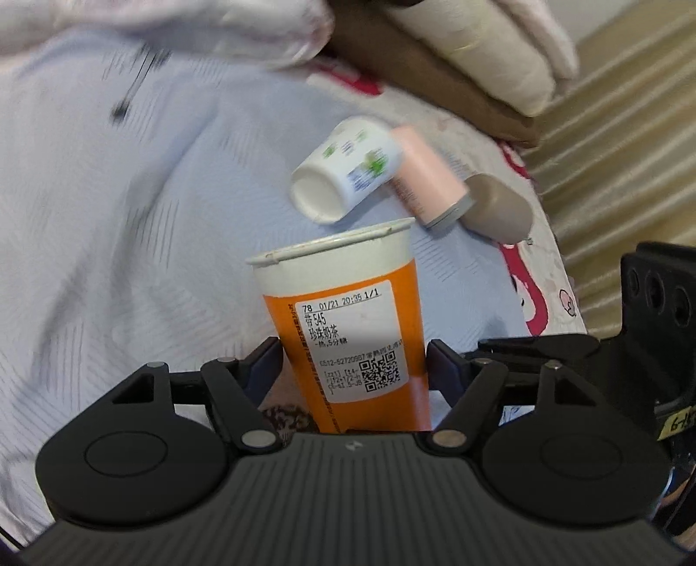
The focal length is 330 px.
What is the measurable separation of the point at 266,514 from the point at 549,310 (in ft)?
2.109

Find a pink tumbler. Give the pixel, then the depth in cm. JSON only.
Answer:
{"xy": [428, 178], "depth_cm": 31.5}

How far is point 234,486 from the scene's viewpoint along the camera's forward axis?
45 millimetres

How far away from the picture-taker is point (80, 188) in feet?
0.504

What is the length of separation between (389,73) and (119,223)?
1.623 ft

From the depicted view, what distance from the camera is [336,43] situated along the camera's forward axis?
0.418 meters

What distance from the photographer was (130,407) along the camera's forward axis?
0.199 ft

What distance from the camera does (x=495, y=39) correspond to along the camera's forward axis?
0.430 metres

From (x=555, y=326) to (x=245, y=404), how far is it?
0.641 metres

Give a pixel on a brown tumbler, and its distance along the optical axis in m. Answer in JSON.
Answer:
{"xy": [500, 206], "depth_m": 0.369}

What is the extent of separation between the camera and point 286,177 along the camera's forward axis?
266 mm

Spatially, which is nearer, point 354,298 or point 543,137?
point 354,298

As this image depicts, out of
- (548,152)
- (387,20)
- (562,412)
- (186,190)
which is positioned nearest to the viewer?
(562,412)

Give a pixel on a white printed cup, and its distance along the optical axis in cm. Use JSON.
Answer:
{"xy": [343, 174], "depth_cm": 23.0}

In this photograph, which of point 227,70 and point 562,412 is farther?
point 227,70

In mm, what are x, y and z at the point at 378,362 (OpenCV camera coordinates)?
(10, 38, 127)

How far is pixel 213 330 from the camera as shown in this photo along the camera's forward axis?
0.181 meters

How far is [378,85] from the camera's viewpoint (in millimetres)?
499

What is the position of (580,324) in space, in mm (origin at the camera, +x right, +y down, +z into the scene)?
(539, 132, 625)

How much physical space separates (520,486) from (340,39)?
53.8cm

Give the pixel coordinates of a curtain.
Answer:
[631, 129]
